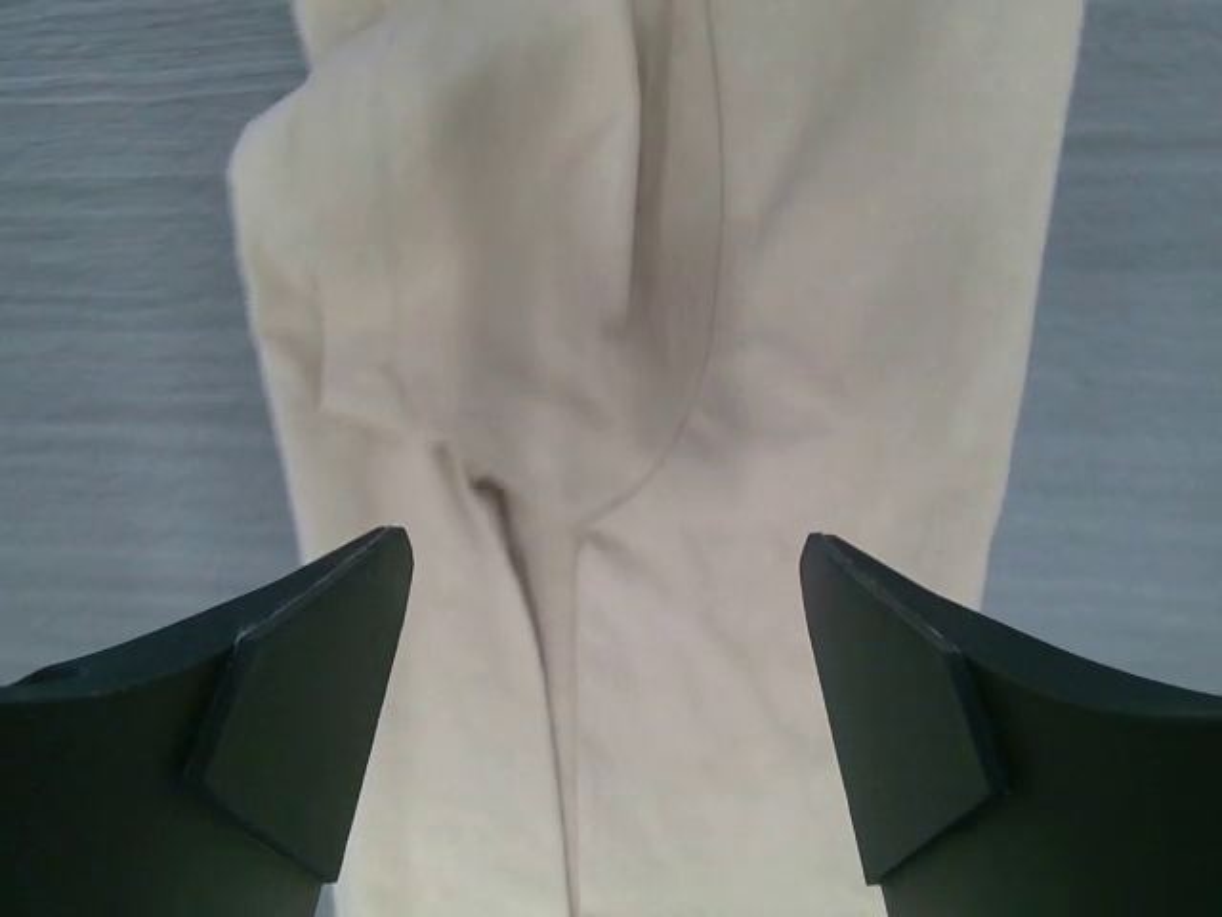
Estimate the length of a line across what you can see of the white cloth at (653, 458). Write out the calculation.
Real span ≈ 23.0 cm
Edge pixels: (285, 458), (1009, 458)
Apparent span = 1009 − 285 = 724 px
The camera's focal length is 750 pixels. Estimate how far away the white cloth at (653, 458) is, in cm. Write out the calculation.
Distance from the camera = focal length × real span ÷ apparent span = 750 × 23.0 ÷ 724 = 23.8 cm
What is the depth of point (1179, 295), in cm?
20.1
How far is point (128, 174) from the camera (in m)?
0.237
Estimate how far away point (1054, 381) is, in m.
0.211
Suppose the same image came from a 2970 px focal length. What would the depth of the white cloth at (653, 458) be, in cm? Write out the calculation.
Distance from the camera = focal length × real span ÷ apparent span = 2970 × 23.0 ÷ 724 = 94.4 cm
